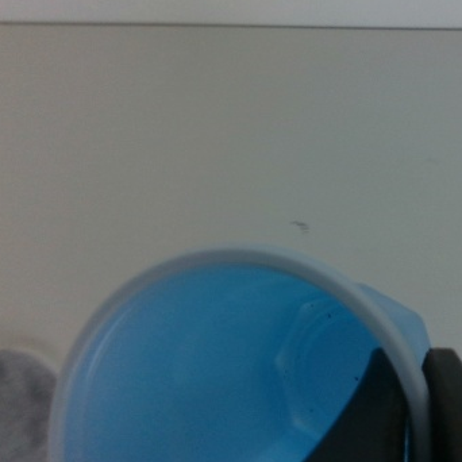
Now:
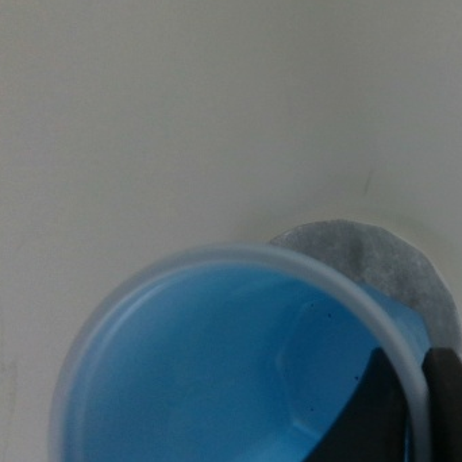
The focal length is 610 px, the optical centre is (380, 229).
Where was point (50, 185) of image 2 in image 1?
out of view
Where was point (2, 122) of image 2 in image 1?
out of view
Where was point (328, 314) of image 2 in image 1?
moved
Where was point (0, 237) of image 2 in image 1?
out of view
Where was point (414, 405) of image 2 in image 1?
on the gripper
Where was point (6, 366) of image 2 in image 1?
out of view
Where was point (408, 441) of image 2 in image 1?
on the gripper
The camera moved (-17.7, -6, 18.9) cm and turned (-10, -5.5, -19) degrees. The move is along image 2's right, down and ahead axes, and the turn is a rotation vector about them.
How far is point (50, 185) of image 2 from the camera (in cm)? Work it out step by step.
Same point in image 1: out of view, so can't triangulate
Estimated depth: about 23.1 cm
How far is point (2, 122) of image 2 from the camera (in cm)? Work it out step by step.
Same point in image 1: out of view, so can't triangulate
Estimated depth: about 23.8 cm
